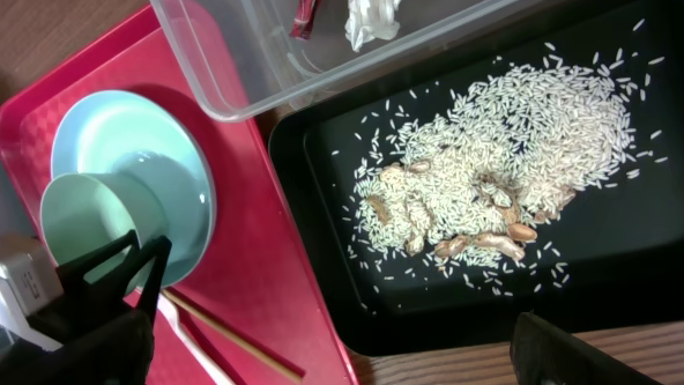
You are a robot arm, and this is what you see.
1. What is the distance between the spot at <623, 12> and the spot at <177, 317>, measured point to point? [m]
Around 0.423 m, point to point.
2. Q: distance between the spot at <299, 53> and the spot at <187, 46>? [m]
Best guess: 0.096 m.
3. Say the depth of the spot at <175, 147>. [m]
Depth: 0.325 m.
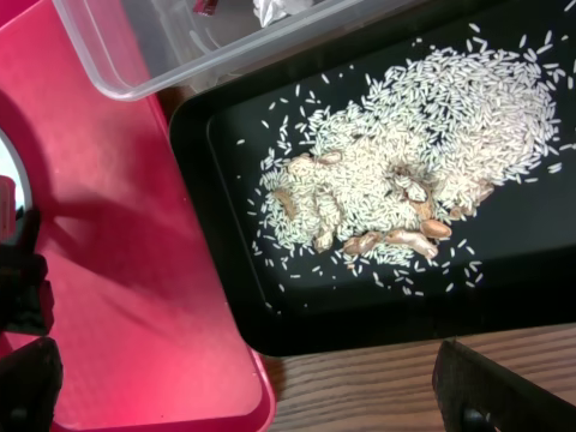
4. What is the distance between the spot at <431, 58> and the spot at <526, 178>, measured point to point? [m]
Around 0.092 m, point to point.
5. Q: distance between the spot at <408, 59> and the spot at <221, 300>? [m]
Best guess: 0.221 m.
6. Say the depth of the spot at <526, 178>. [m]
Depth: 0.248 m.
